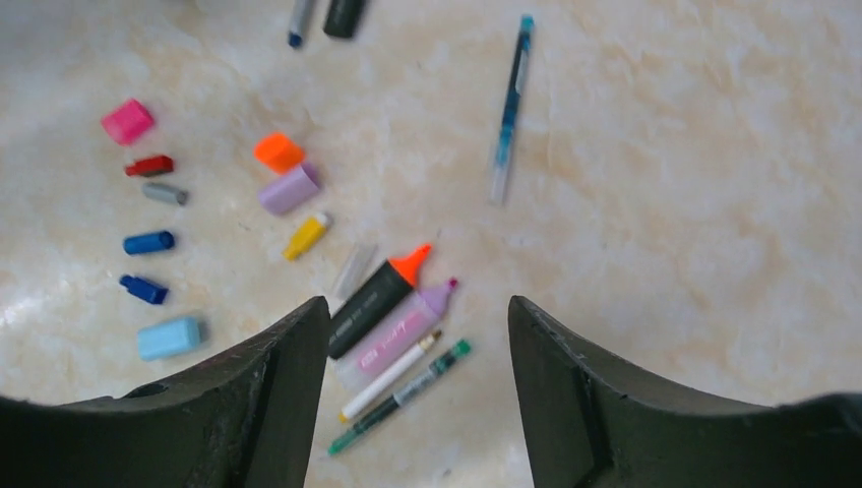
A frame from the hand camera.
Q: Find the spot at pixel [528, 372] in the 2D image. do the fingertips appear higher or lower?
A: Higher
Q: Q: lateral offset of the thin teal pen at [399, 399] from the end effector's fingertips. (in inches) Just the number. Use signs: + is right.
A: -0.7
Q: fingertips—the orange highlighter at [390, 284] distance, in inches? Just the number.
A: 5.6
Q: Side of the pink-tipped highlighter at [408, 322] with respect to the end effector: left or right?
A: left
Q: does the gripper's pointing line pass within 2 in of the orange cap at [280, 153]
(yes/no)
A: No
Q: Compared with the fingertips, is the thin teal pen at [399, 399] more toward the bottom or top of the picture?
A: Bottom
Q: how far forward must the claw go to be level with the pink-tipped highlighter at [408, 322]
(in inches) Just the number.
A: 2.6
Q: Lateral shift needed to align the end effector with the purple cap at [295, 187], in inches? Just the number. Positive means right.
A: -3.6
